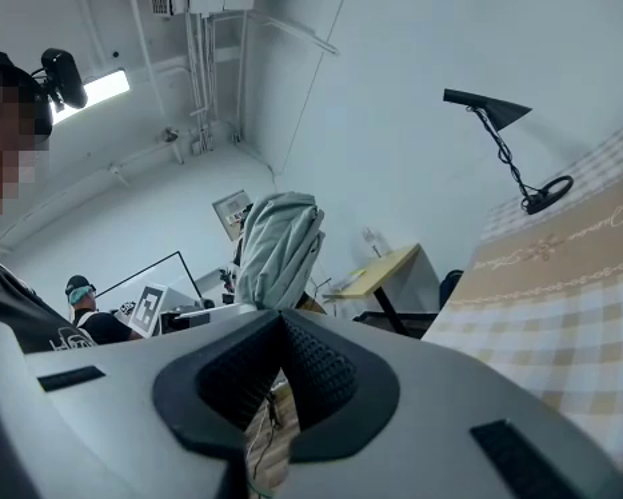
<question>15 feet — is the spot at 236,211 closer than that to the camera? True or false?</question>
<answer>true</answer>
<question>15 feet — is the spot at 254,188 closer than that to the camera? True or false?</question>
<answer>true</answer>
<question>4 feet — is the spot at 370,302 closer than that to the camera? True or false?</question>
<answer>false</answer>
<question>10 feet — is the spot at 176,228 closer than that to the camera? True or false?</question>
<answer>true</answer>
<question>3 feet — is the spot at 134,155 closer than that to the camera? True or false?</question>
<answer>false</answer>
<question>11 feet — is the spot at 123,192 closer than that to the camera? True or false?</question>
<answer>true</answer>
